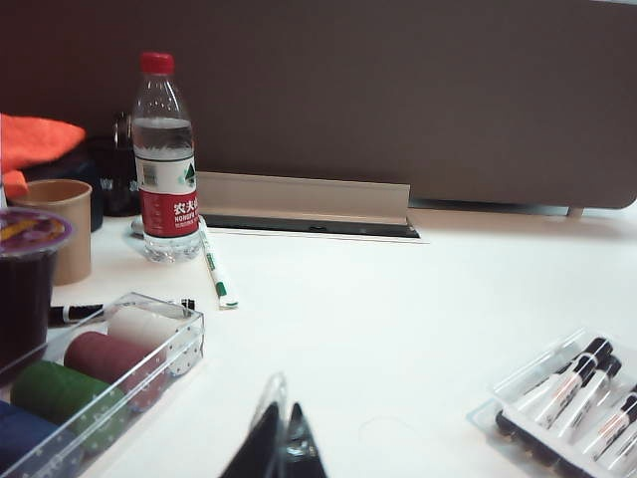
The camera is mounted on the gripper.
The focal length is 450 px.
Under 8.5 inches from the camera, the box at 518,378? No.
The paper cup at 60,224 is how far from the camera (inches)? 13.0 inches.
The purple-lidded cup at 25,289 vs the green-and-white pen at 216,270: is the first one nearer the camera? Yes.
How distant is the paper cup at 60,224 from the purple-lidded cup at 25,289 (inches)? 2.0 inches.
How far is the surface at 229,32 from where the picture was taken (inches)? 24.8 inches.
